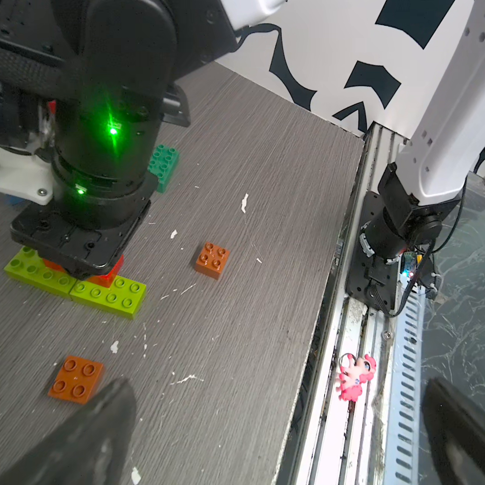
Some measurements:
Operator: Right or left — which way should the gripper go to back away from the lime brick at (119, 299)?
Robot: Right.
Operator: Looking across the image horizontally, which side of the orange-brown brick at (80, 373) are the gripper fingers on?
Robot: Right.
Operator: So if the arm pushes the gripper 100 mm forward, do the fingertips end up past the lime brick at (119, 299) or not? True or false?
Robot: False.
Operator: Suppose the gripper extends 50 mm forward. Do the fingertips end up beyond the point level with the orange-brown brick at (80, 373)? True or false?
Robot: False.
